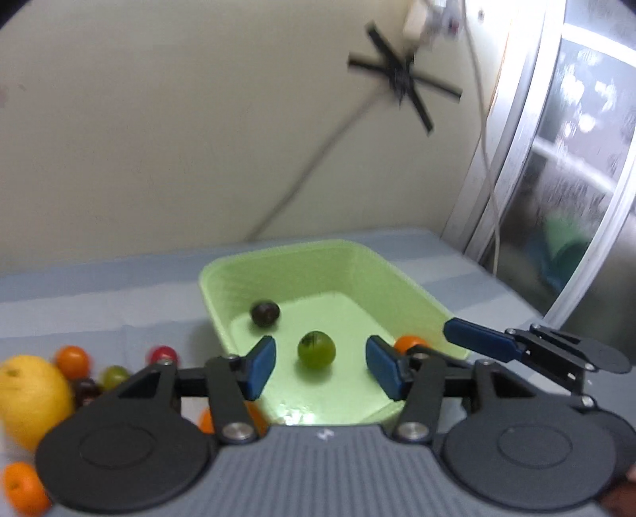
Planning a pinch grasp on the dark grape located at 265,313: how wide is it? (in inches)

roughly 1.0 inches

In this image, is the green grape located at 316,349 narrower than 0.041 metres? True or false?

true

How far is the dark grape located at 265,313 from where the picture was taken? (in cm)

Around 24.2 centimetres.

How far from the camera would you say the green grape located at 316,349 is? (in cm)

It's 21.6 centimetres away.

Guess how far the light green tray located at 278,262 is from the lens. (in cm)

The light green tray located at 278,262 sits about 26.3 centimetres away.

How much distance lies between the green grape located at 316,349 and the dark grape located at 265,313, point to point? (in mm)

About 56 millimetres apart.

